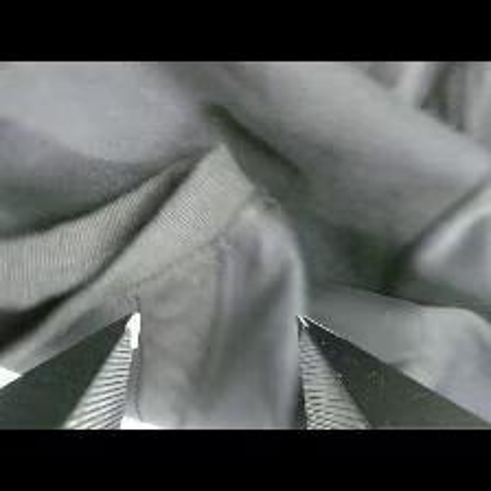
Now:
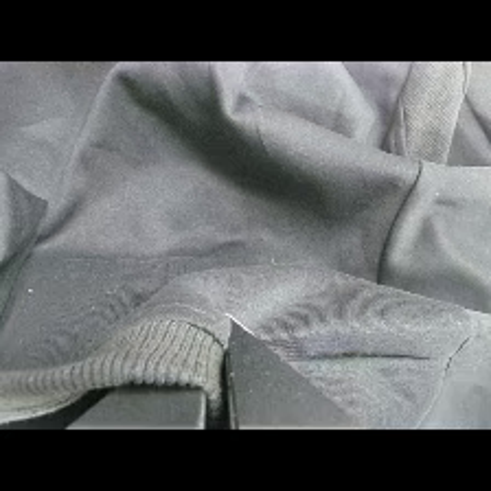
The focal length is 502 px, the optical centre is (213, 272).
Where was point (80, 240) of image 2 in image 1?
out of view
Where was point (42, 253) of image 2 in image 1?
out of view
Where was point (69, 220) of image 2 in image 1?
out of view
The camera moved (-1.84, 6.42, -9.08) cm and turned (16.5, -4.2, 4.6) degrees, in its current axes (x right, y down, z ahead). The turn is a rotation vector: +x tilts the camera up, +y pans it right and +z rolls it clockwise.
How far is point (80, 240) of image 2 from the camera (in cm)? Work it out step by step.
Same point in image 1: out of view, so can't triangulate
Depth: about 28.0 cm
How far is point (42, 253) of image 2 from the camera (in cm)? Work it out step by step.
Same point in image 1: out of view, so can't triangulate
Depth: about 28.0 cm
